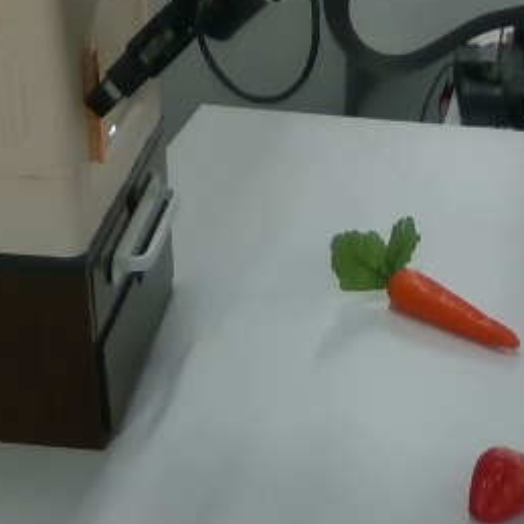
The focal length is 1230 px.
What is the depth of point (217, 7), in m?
0.95
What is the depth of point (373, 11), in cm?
82.8
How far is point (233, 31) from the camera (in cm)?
98.2
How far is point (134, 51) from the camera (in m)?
0.97
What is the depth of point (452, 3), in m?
0.82
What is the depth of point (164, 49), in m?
0.98
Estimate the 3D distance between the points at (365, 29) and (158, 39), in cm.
20.2
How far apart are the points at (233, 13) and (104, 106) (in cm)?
14.8
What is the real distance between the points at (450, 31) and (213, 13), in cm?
20.8
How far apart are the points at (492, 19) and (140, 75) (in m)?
0.29
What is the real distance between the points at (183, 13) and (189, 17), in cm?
0.6
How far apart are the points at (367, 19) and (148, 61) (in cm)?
20.5
